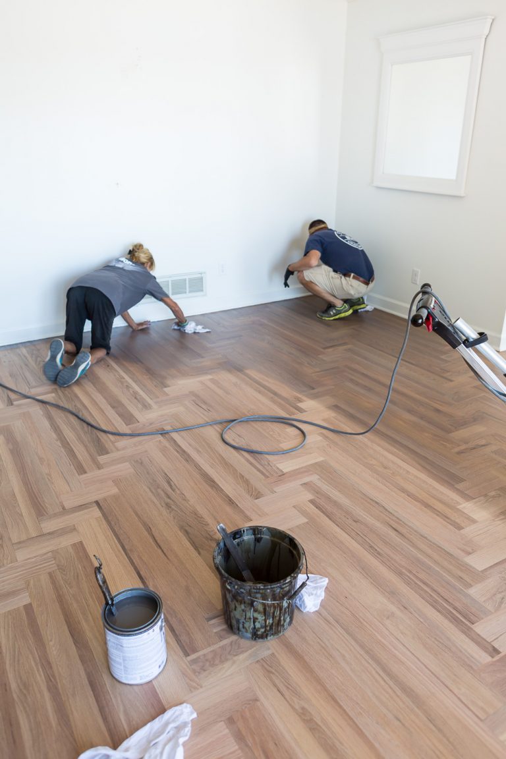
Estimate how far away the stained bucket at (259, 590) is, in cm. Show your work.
Endpoints: (255, 525), (255, 641)
Real size ≈ 35.5 cm
Apparent size = 641 − 525 = 116 px
Focal length ≈ 570 px
Distance = focal length × real size ÷ apparent size = 570 × 35.5 ÷ 116 = 174.4 cm
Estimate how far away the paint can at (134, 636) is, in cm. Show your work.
Endpoints: (129, 588), (142, 684)
Real size ≈ 26.9 cm
Apparent size = √((142 − 129)² + (684 − 588)²) = 97 px
Distance = focal length × real size ÷ apparent size = 570 × 26.9 ÷ 97 = 158.1 cm
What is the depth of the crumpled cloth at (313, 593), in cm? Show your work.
Endpoints: (311, 574), (311, 613)
Real size ≈ 12.7 cm
Apparent size = 613 − 574 = 39 px
Distance = focal length × real size ÷ apparent size = 570 × 12.7 ÷ 39 = 185.6 cm
